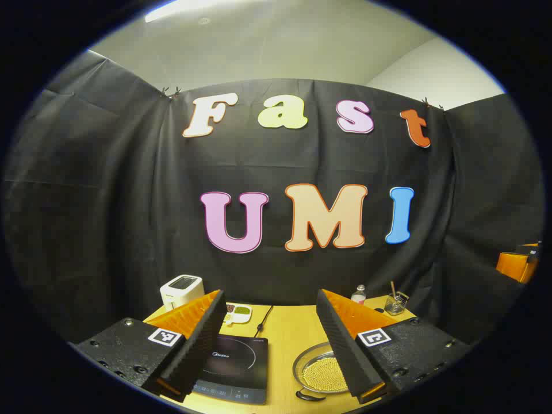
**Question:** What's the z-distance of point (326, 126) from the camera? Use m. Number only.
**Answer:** 0.757

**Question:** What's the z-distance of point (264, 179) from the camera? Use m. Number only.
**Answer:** 0.766

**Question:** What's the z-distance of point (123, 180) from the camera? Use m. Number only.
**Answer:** 0.623

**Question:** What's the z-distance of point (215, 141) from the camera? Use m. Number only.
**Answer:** 0.775

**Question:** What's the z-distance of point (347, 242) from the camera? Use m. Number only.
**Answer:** 0.742

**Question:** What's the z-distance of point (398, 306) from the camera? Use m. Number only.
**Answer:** 0.548

